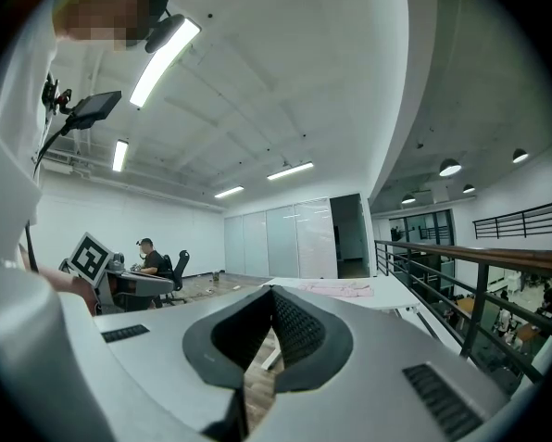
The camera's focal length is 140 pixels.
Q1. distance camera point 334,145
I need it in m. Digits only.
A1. 3.33

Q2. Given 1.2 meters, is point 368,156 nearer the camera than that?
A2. No.

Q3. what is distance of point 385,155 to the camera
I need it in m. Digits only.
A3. 1.50

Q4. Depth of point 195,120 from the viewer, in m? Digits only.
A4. 2.49

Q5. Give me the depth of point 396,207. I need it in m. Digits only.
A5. 4.54

